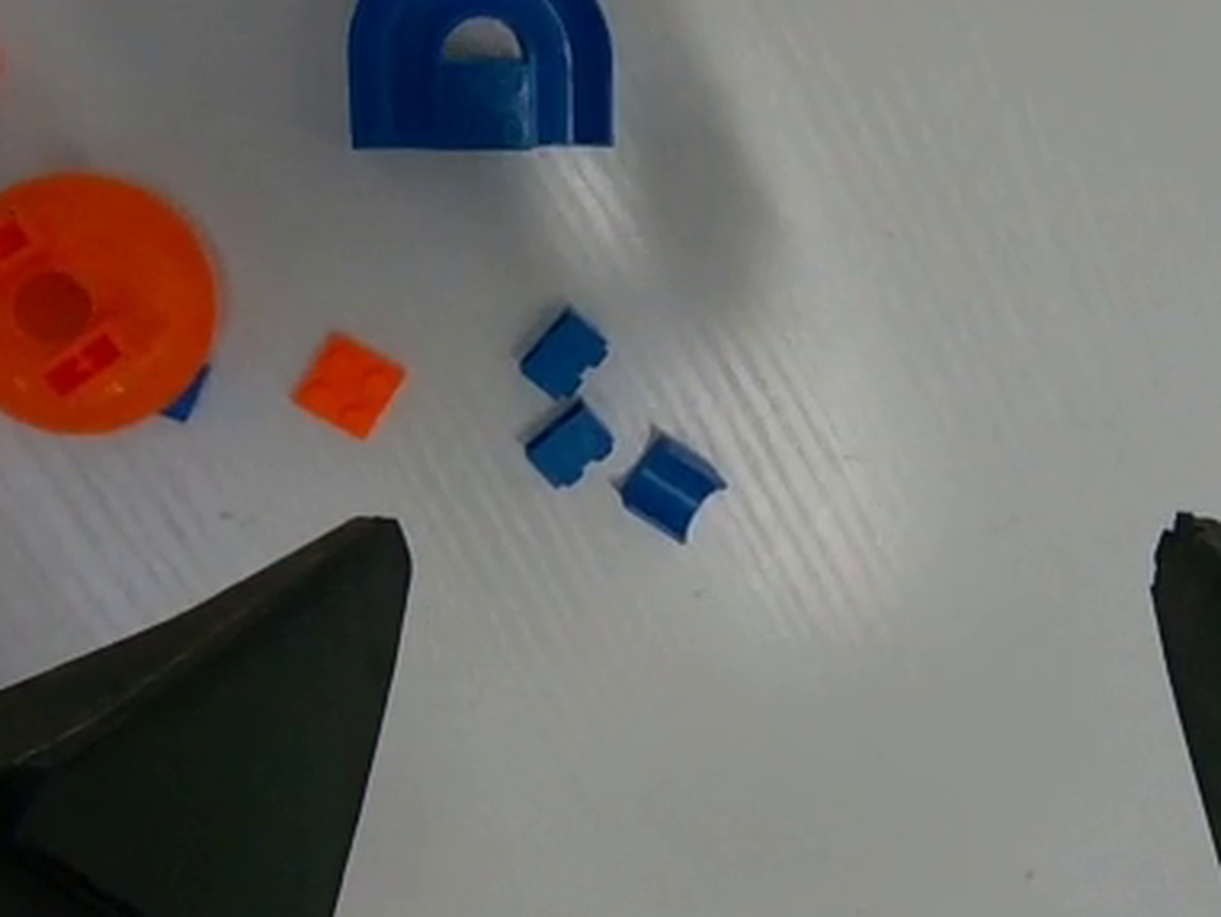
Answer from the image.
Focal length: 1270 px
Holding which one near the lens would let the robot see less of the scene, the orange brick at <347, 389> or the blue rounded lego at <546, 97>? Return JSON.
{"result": "the blue rounded lego"}

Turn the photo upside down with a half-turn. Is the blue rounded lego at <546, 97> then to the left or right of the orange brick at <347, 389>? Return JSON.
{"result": "left"}

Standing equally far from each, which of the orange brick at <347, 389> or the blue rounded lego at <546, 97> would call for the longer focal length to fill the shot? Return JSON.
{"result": "the orange brick"}

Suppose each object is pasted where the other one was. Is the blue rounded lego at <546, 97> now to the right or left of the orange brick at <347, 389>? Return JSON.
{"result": "left"}

